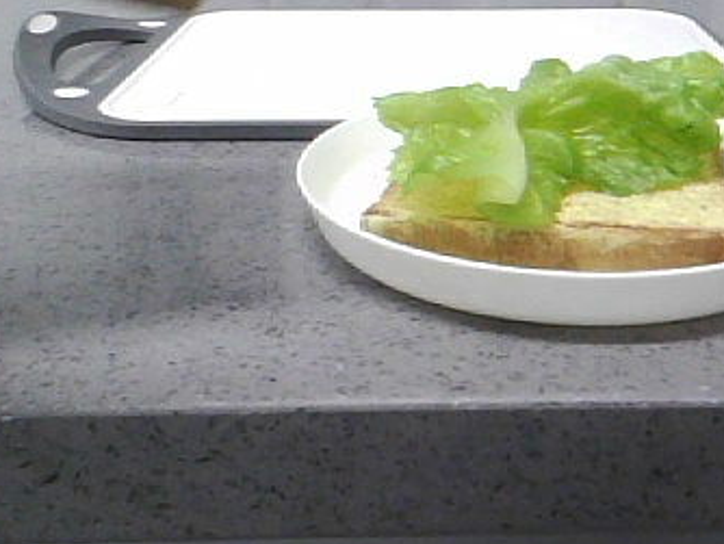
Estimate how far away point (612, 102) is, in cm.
34.0
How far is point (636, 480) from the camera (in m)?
0.270
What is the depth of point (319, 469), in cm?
26.7
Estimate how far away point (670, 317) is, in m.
0.284
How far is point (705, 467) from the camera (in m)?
0.269
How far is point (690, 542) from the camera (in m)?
0.304
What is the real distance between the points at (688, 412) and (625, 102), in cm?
11.6
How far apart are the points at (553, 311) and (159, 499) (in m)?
0.112
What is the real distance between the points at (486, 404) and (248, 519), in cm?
6.8
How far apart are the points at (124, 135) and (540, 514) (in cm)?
26.5
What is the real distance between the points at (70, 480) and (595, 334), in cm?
14.0
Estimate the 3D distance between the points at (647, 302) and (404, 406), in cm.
7.0
